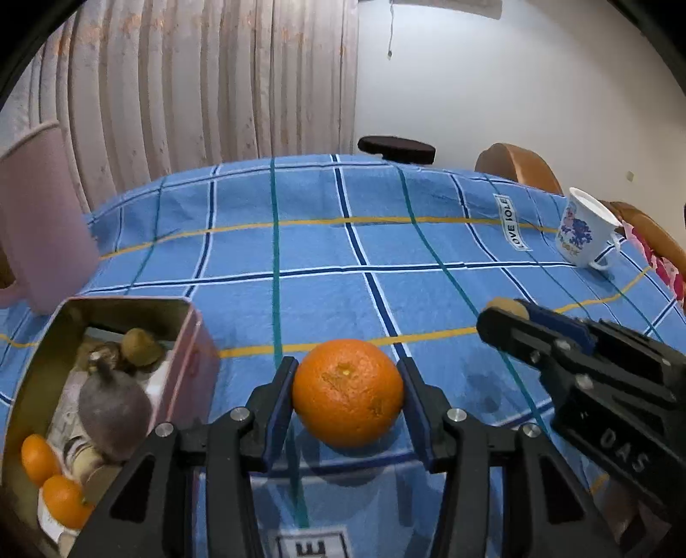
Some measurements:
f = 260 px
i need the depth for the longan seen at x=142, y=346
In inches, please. 5 in.
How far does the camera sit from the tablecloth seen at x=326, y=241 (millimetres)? 261 mm.
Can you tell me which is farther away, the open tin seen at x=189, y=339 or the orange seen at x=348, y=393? The open tin.
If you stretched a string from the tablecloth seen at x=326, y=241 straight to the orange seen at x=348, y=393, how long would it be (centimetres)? 19 cm.
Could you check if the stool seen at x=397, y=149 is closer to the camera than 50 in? No.
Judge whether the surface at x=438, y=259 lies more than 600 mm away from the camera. No.
